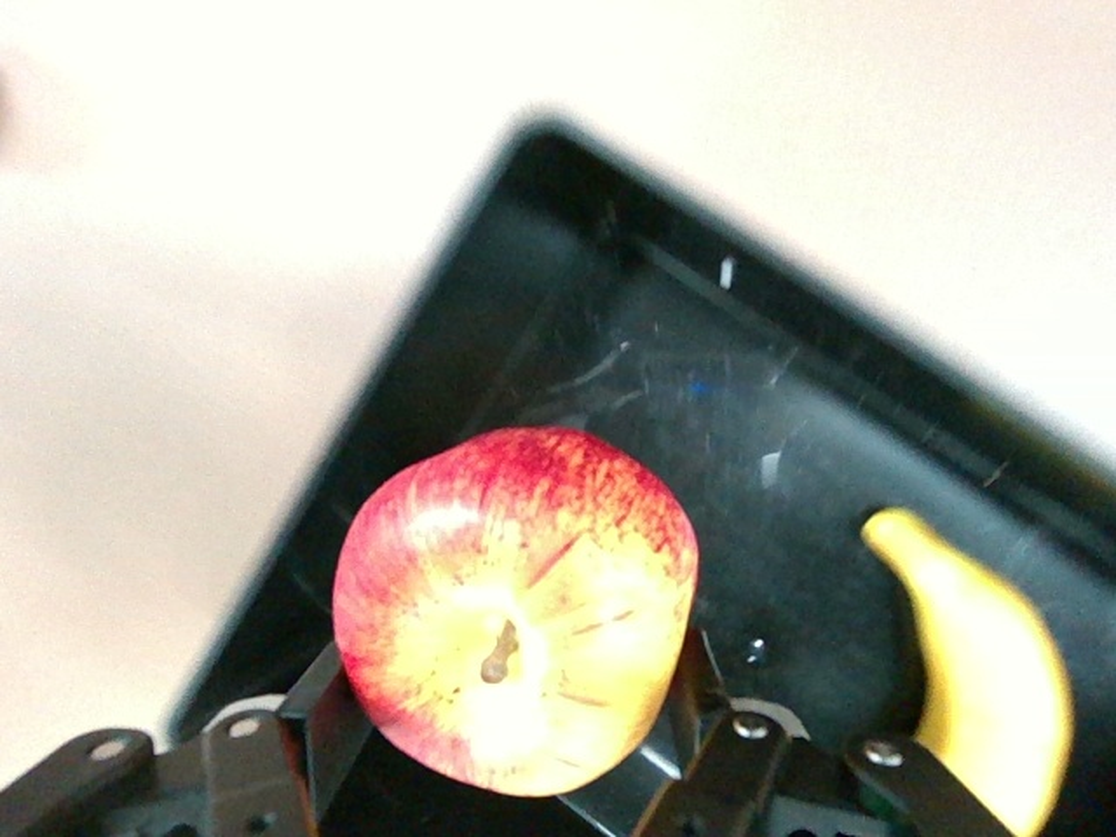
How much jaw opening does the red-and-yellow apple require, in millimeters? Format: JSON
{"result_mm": 65}
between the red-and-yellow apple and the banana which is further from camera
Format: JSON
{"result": "banana"}
